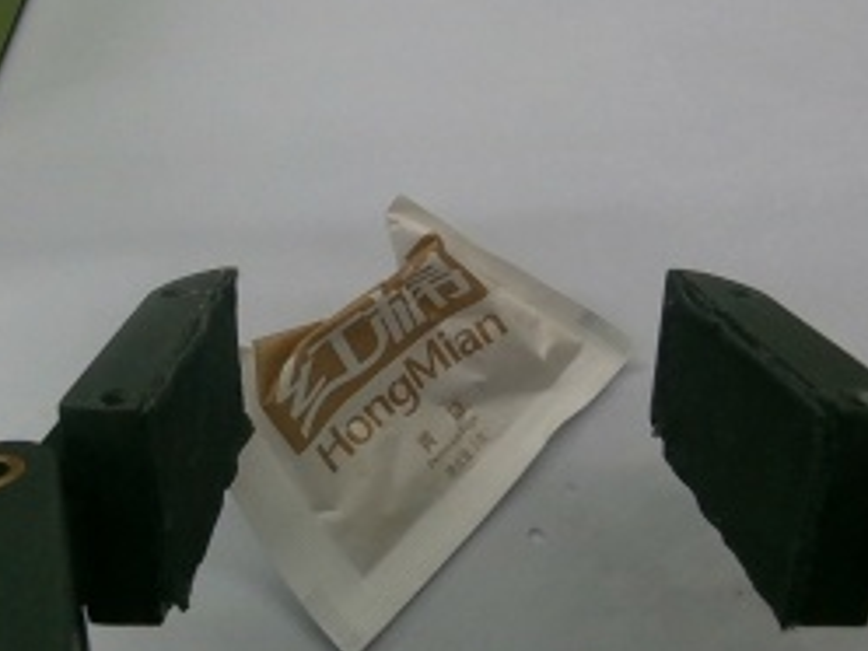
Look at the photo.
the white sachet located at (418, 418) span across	4 centimeters
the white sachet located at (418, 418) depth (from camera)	13 centimeters
